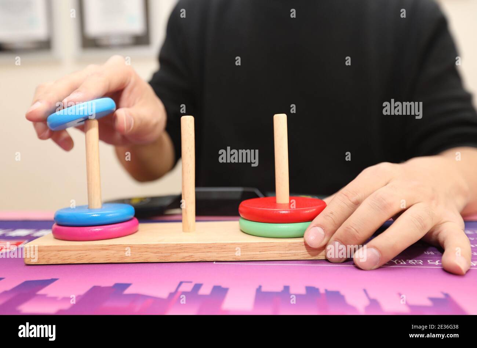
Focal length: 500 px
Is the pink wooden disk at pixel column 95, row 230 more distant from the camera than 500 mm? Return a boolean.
False
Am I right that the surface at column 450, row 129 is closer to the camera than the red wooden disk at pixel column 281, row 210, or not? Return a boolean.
False
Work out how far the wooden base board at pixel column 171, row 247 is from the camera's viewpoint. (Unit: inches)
15.2 in from the camera.
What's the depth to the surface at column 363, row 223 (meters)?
It's roughly 0.375 m from the lens.
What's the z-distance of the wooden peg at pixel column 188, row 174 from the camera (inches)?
It's 16.5 in away.
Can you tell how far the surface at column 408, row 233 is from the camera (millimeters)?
About 370 mm from the camera.
